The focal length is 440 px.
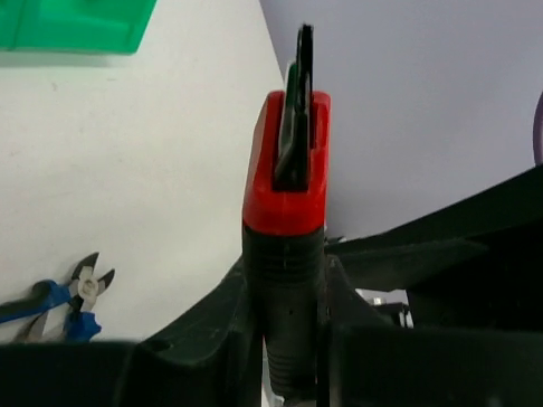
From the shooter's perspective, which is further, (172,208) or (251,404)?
(172,208)

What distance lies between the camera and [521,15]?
63.8 cm

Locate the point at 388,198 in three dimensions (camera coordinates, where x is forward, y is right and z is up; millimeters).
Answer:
(782, 213, 9)

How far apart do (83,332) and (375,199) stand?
586mm

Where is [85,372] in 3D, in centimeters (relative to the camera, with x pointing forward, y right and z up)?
(3.4, -1.4, -1.3)

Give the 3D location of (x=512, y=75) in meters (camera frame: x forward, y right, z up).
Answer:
(0.660, 0.380, 0.203)

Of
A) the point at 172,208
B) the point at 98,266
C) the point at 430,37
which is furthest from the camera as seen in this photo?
the point at 430,37

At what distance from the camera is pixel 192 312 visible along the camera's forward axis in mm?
93

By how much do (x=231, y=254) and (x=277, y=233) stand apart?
1.442 feet

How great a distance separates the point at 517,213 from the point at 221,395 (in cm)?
13.4

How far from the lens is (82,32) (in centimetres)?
34.5

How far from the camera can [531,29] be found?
63.7 cm

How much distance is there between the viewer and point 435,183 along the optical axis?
0.744 meters

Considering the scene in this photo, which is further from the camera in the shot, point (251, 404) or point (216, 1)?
point (216, 1)

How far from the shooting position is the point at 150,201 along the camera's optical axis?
0.423 m

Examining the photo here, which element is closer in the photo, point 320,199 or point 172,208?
point 320,199

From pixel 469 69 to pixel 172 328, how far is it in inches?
28.69

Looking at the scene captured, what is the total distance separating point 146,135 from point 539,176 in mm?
367

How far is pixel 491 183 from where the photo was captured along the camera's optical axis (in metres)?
0.706

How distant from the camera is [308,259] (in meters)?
0.092

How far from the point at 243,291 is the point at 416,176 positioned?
0.703 meters

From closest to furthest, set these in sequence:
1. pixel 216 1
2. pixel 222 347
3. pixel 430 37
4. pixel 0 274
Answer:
1. pixel 222 347
2. pixel 0 274
3. pixel 216 1
4. pixel 430 37

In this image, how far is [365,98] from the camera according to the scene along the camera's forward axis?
759 mm
